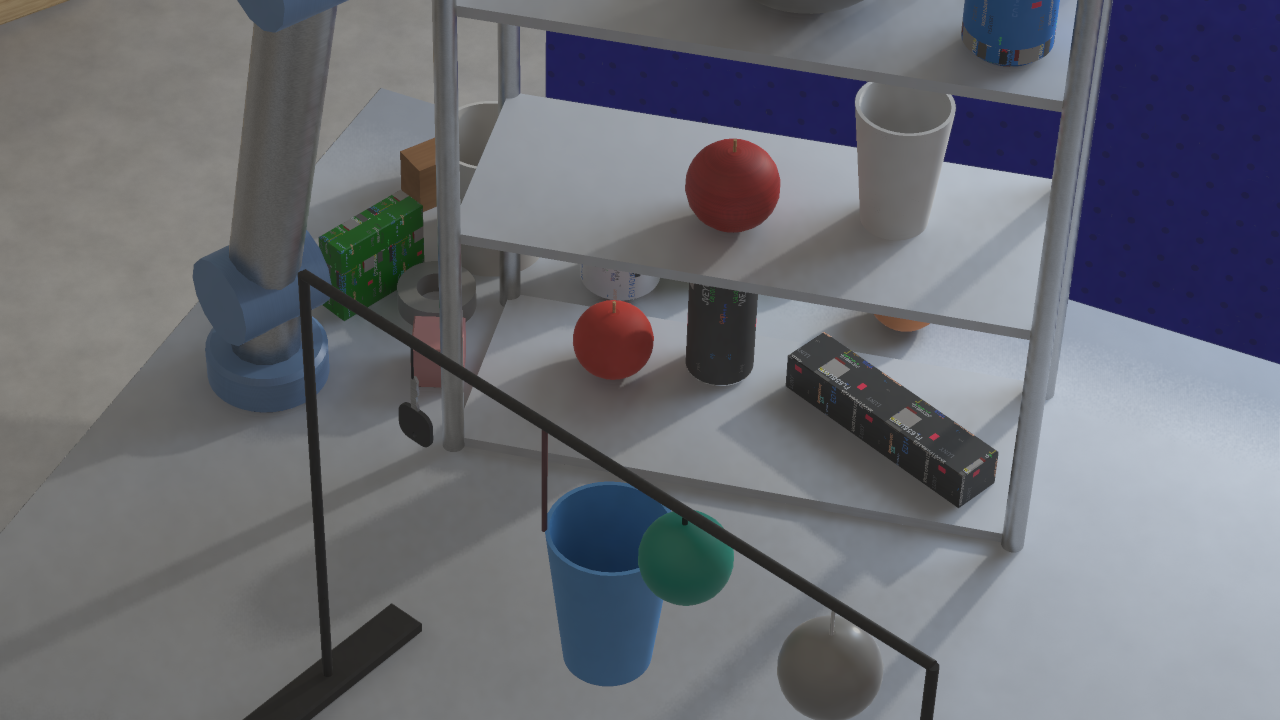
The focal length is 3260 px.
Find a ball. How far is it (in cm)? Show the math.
Pixel: (829, 669)
Edge pixels: (777, 667), (882, 667)
Size in the image = 882 - 777 = 105 px
Real size ~ 6.0 cm
Depth = focal length * real size / size in the image = 3260 * 6.0 / 105 = 186.3 cm
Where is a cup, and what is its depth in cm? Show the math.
Pixel: (900, 156)
Edge pixels: (857, 157), (940, 170)
Size in the image = sqrt((940 - 857)**2 + (170 - 157)**2) = 84 px
Real size ~ 5.9 cm
Depth = focal length * real size / size in the image = 3260 * 5.9 / 84 = 229.0 cm
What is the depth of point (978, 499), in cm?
244.2
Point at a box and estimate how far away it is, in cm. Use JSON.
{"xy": [373, 250], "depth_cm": 256.5}
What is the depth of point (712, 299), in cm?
246.3
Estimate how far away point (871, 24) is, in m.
2.199
